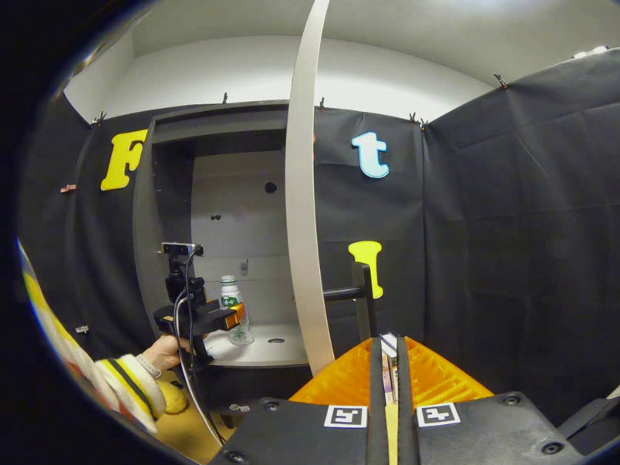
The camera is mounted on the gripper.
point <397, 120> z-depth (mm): 1175
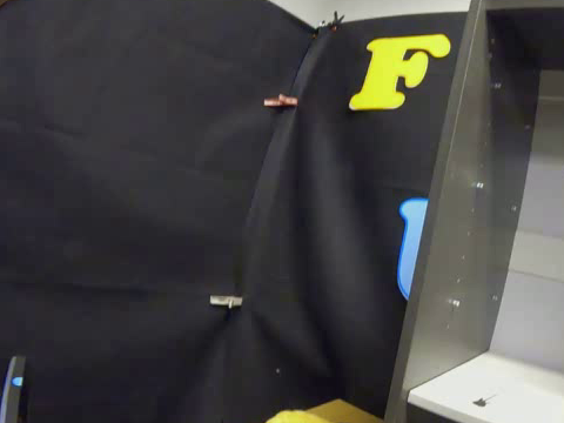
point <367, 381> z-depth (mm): 832
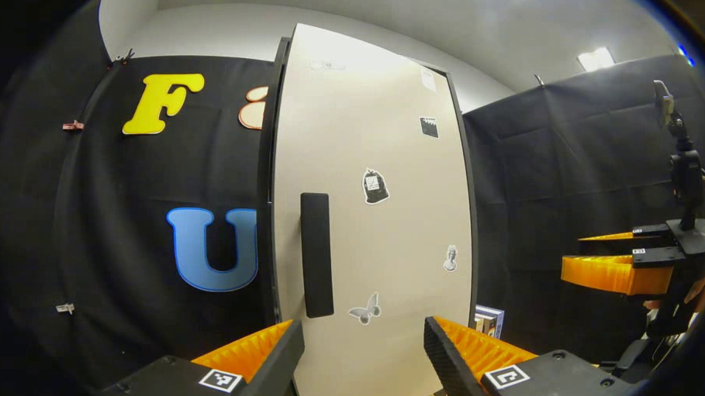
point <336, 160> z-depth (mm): 300
